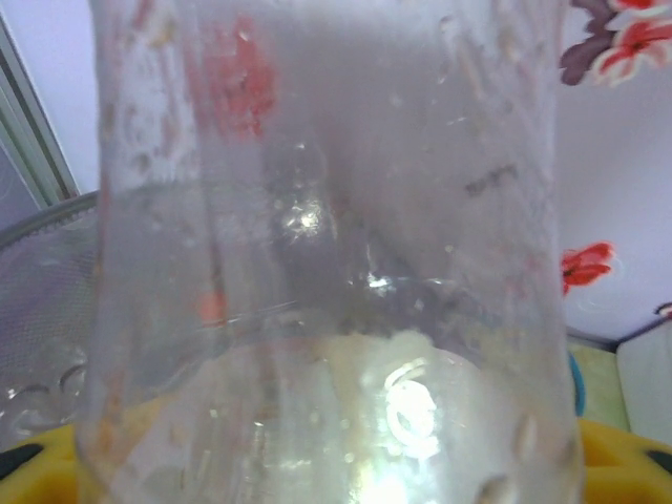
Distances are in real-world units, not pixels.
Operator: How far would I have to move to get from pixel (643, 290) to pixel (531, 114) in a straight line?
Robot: 12.0 inches
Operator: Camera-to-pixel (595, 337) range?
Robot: 22.9 inches
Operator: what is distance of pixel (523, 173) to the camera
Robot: 14.8 inches
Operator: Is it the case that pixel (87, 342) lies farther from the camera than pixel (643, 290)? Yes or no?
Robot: No
